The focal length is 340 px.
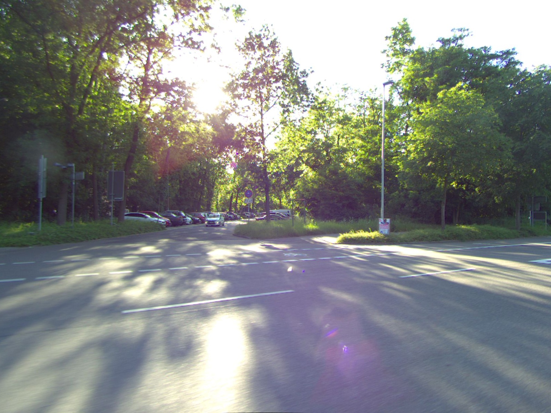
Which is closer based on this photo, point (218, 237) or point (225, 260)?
point (225, 260)

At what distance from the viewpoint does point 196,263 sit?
29.4ft

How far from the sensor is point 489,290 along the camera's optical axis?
21.3 ft

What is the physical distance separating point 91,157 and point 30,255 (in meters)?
19.4

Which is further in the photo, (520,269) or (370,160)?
(370,160)

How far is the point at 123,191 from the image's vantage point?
87.4ft

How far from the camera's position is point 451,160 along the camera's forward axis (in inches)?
767

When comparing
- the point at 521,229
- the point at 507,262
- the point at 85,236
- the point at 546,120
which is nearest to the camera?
the point at 507,262

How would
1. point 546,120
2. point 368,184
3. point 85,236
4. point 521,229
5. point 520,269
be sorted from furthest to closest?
1. point 368,184
2. point 521,229
3. point 546,120
4. point 85,236
5. point 520,269

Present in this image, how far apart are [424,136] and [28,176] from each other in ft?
80.7

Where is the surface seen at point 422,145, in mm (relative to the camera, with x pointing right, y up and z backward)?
(8178, 3267, -19170)

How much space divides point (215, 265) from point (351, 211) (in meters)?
27.4

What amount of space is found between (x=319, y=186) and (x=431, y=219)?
1146 centimetres

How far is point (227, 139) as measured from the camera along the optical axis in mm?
23315

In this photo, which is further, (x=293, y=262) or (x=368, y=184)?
(x=368, y=184)

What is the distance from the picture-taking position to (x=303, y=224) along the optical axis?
23.0 metres

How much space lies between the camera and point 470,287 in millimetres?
6618

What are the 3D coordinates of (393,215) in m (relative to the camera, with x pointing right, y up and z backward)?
(11.15, -0.79, -32.31)

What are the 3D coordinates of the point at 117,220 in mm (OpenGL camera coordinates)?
(-12285, -1022, -26015)

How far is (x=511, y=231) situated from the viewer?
79.3 ft

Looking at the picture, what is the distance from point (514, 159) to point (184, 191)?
179 feet

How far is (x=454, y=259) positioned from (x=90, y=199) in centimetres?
3439

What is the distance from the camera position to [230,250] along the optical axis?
12439mm
